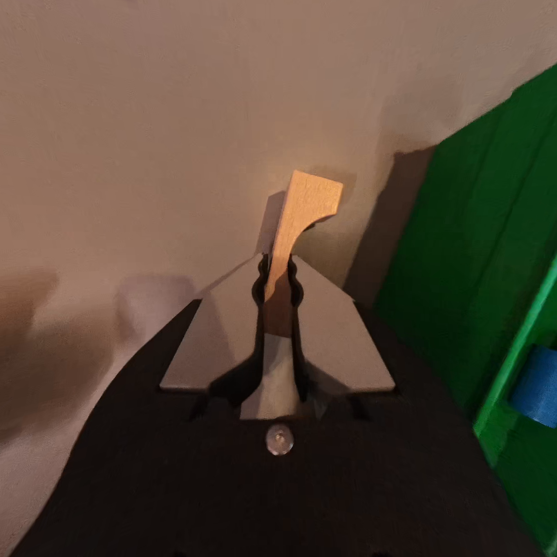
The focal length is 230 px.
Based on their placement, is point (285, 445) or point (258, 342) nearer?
point (285, 445)

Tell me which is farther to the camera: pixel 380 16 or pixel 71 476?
pixel 380 16

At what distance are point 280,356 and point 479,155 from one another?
0.17 meters

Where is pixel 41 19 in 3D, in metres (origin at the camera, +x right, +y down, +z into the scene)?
(-0.126, -0.138, 0.125)

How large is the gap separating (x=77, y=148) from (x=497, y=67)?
0.29 metres

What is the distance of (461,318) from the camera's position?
10.6 cm

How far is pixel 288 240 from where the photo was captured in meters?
0.13

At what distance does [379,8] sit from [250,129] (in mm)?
113

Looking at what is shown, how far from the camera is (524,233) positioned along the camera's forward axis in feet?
0.30

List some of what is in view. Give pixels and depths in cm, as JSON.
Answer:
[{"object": "green bin", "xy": [470, 241], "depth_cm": 11.5}, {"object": "arch block", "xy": [304, 211], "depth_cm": 12.6}]

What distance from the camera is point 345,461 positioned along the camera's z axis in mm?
46

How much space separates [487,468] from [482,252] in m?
0.09

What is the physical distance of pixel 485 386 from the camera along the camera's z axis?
86 millimetres

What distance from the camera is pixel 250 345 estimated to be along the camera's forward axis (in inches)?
2.99

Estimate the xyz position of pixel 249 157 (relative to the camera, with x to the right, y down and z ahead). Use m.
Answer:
(-0.019, -0.079, 0.153)

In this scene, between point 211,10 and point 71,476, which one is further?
point 211,10

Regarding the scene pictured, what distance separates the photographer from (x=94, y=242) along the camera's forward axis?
14.7 cm

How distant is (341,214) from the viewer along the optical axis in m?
0.17
